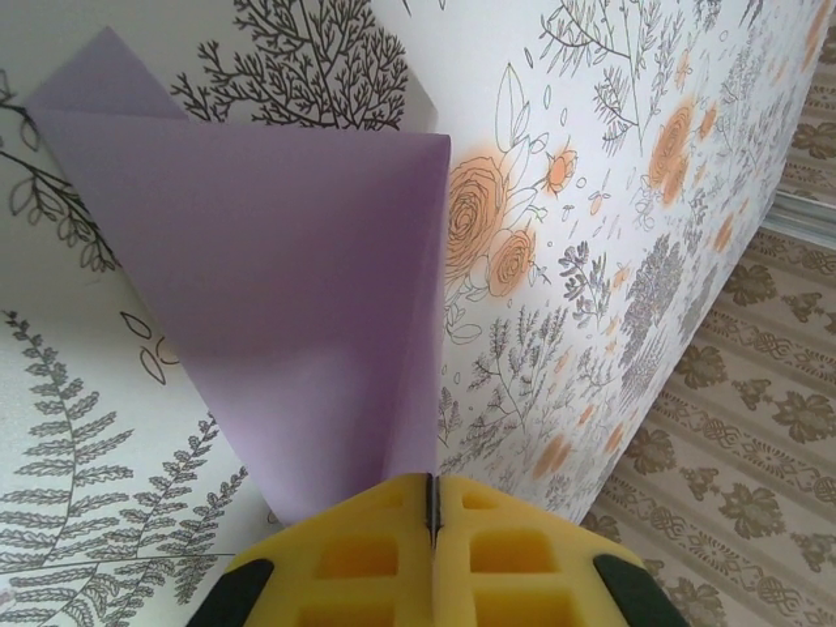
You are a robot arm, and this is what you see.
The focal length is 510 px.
Sighting down the gripper, is the lilac paper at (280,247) within 3 cm of that line?
=> No.
how far do I still have to push forward to be even with the lilac paper
Use centimeters.
=> 2.8 cm.
